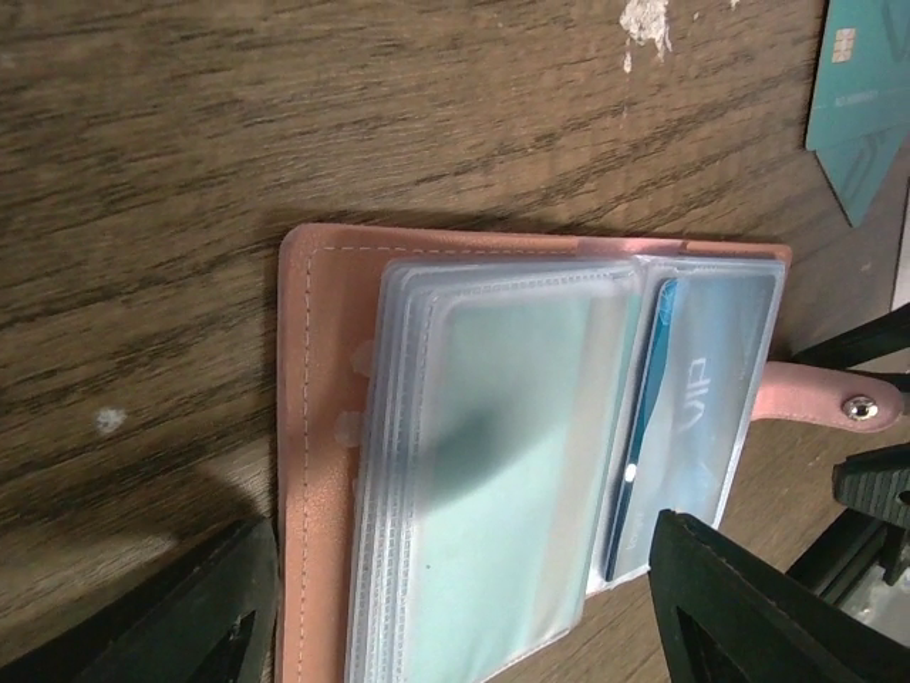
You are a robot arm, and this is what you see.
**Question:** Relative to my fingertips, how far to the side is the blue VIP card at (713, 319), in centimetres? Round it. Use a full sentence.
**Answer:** The sideways correction needed to align the end effector with the blue VIP card at (713, 319) is 7 cm to the right.

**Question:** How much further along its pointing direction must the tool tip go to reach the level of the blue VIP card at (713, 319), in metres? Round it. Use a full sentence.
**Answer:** Looking down the gripper's axis, the fingertips are behind the blue VIP card at (713, 319) by 0.06 m.

